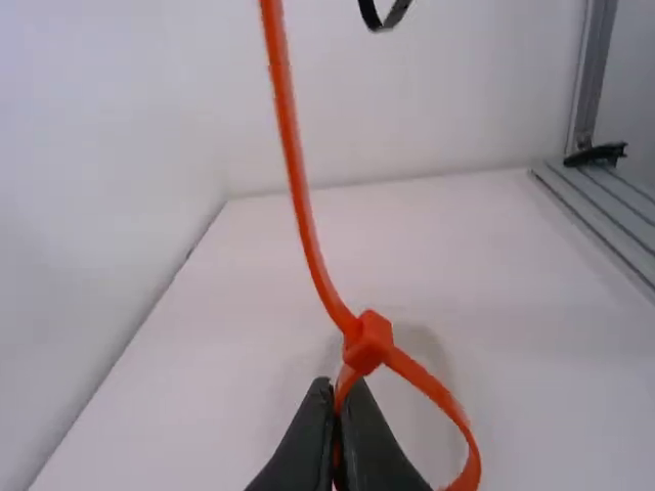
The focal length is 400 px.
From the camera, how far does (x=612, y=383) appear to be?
15.19 inches

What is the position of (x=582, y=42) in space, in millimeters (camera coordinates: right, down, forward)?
(452, -380, 726)

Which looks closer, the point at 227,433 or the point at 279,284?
the point at 227,433

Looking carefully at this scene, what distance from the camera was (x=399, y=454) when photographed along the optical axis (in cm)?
6.0

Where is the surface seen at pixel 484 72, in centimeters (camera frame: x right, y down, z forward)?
(29.2, -34.9, 78.1)

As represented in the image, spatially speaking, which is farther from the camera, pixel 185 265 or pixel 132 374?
pixel 185 265

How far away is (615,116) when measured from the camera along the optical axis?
75.5cm

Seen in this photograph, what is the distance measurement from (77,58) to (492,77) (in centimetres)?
70.8

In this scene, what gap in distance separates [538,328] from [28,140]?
0.617 m

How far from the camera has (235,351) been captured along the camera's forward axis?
1.641 feet

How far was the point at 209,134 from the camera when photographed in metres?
0.890

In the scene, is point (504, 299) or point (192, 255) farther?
point (192, 255)

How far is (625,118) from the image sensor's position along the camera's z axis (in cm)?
75.3

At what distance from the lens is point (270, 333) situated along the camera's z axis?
1.707ft

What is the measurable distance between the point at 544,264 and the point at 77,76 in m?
0.686

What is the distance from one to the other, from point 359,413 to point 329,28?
829 mm

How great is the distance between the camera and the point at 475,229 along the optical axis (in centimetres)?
67.4

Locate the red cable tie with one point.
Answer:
(306, 246)
